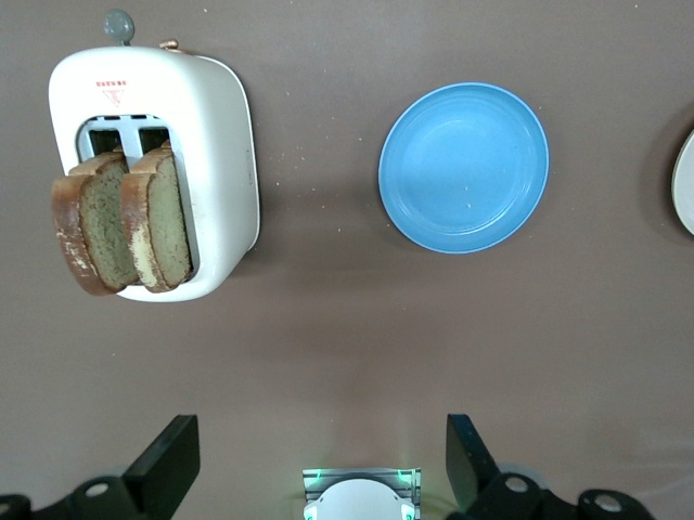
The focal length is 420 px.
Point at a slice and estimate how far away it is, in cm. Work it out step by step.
Location: (85, 197)
Edge pixels: (86, 161), (99, 294)
Apparent size = √((99 - 86)² + (294 - 161)²) = 134 px
Real size ≈ 10.4 cm
Depth = focal length · real size / apparent size = 420 · 10.4 / 134 = 32.6 cm
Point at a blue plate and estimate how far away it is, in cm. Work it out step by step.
Location: (463, 168)
Edge pixels: (463, 83), (463, 252)
Apparent size = 252 - 83 = 169 px
Real size ≈ 19.8 cm
Depth = focal length · real size / apparent size = 420 · 19.8 / 169 = 49.2 cm
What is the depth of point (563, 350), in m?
0.606
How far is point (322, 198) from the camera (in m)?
0.526
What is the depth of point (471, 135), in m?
0.493
